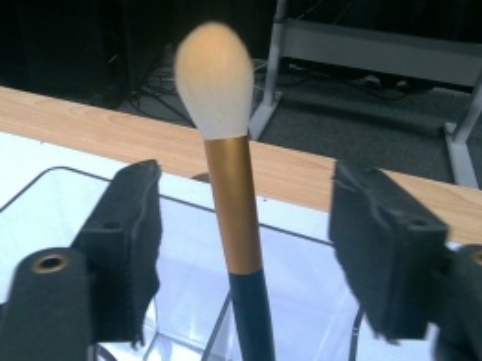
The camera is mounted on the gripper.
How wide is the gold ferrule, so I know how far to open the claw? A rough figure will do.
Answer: 12 millimetres
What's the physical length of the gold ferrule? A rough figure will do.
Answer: 45 millimetres
